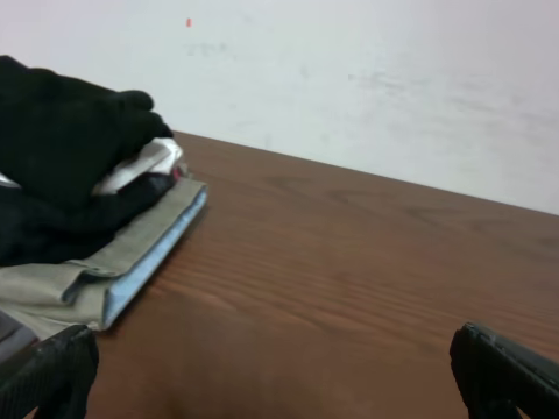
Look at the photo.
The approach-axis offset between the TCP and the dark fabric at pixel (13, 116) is 0.215 m.
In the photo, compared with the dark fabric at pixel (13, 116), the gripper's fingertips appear lower.
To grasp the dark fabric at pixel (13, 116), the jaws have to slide left.
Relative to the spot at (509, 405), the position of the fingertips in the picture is higher.
